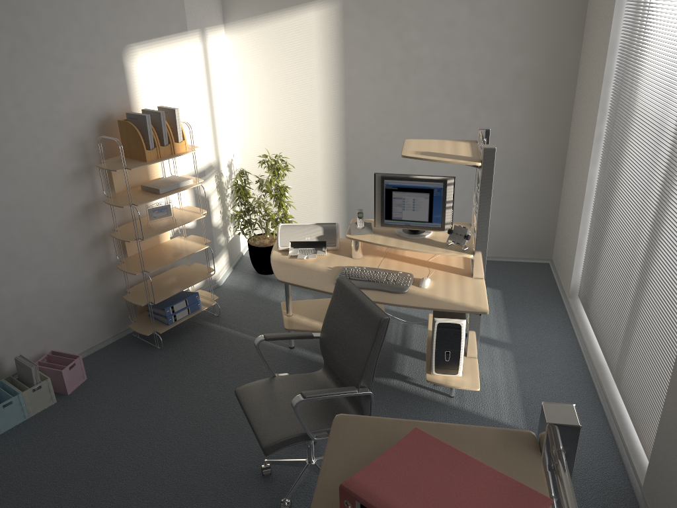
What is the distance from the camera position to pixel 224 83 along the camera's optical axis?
5192 mm

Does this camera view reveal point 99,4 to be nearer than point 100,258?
Yes

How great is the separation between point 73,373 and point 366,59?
3.37 meters

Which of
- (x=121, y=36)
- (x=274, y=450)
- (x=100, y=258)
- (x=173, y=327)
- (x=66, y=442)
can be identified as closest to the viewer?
(x=274, y=450)

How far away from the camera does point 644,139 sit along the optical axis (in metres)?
3.39

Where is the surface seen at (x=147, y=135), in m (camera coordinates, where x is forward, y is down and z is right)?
(3.92, -0.79, -1.27)

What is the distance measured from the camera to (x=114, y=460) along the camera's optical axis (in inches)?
131

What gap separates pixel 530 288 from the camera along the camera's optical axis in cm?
507

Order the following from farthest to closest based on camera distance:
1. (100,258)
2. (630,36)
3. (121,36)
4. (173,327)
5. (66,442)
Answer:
(173,327)
(100,258)
(121,36)
(630,36)
(66,442)

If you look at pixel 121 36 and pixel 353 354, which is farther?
pixel 121 36

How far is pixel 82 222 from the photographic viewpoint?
4.06 metres

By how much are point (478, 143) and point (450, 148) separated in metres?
0.24

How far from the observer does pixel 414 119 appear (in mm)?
5186

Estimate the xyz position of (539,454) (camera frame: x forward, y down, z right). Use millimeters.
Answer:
(1293, 443, 443)

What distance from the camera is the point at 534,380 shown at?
3.91 m

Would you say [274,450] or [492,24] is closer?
[274,450]

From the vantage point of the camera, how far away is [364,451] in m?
1.31

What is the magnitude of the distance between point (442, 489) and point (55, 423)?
3227mm

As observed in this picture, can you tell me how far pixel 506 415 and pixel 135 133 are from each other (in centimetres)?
299

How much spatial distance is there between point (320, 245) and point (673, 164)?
2203 millimetres

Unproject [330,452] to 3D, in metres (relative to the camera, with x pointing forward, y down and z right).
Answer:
(1.32, 0.44, -0.02)

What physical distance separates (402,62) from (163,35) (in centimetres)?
197

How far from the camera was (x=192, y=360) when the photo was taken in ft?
13.8
